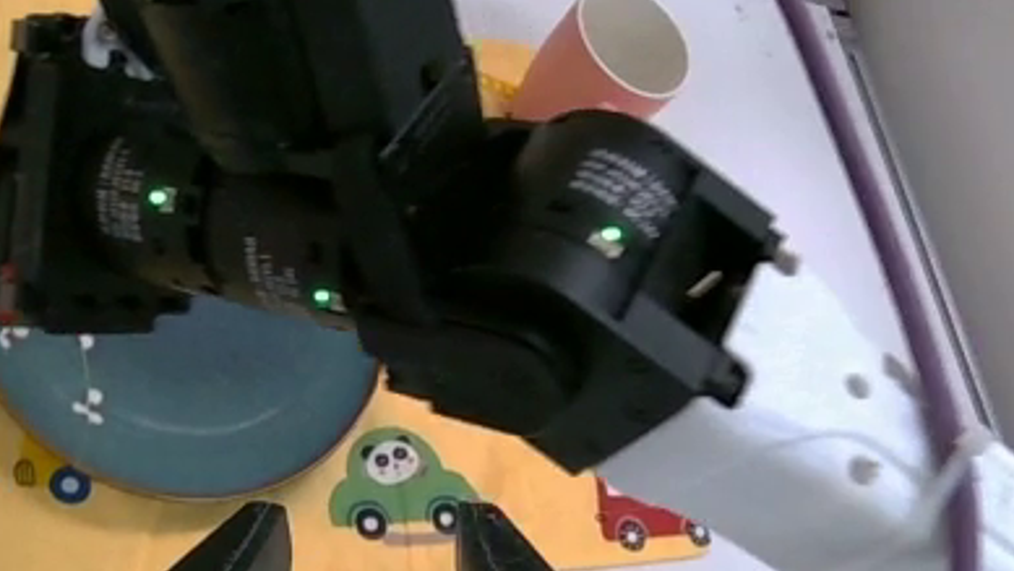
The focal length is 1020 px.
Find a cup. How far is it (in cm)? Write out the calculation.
Position in the image: (616, 56)
Opposite edges: (539, 54), (687, 50)
Size in pixels = √((687 − 539)² + (54 − 50)²) = 148 px
Physical size ≈ 9.1 cm
Distance = focal length × physical size / size in pixels = 1020 × 9.1 / 148 = 62.7 cm
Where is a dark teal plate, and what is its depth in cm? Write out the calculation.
Position in the image: (217, 405)
Opposite edges: (6, 404), (368, 396)
Size in pixels = √((368 − 6)² + (404 − 396)²) = 362 px
Physical size ≈ 17.7 cm
Distance = focal length × physical size / size in pixels = 1020 × 17.7 / 362 = 49.9 cm
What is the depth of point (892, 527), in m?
0.252
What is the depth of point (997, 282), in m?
0.826
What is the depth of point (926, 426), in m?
0.255
